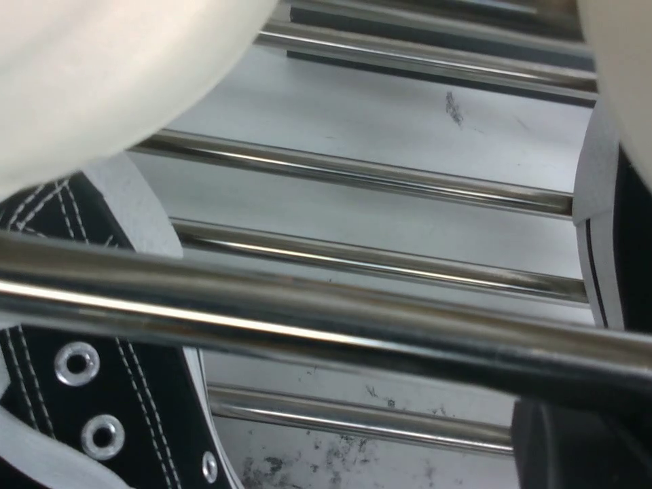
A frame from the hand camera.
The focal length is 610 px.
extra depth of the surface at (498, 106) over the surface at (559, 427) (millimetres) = 271
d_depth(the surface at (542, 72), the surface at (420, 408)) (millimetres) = 60
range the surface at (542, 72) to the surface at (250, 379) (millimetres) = 235
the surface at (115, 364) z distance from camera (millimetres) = 146
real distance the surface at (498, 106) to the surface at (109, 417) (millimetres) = 287
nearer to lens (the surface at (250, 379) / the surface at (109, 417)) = surface at (109, 417)
